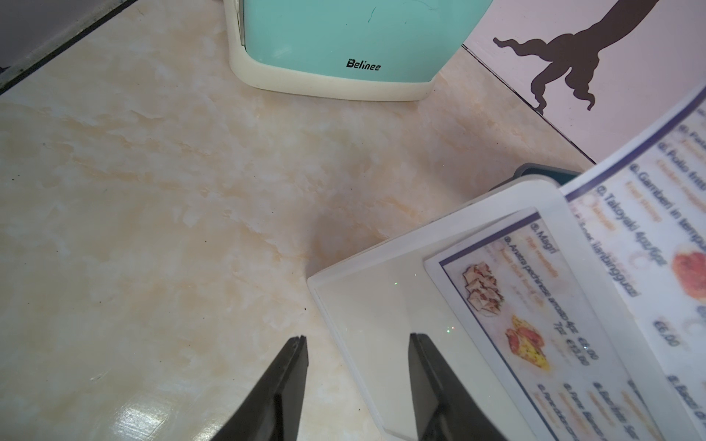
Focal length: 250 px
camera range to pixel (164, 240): 21.9 cm
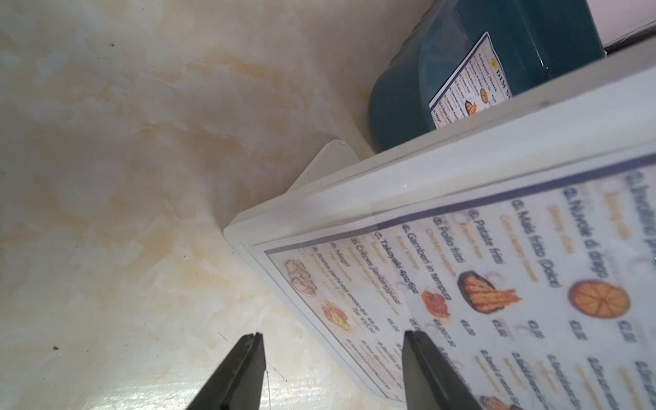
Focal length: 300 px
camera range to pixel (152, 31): 16.0 cm
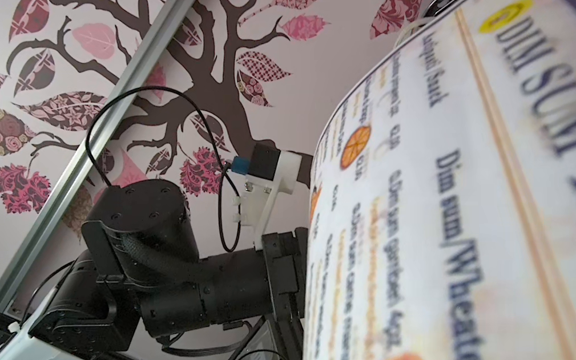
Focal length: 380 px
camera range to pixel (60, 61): 60.3 cm
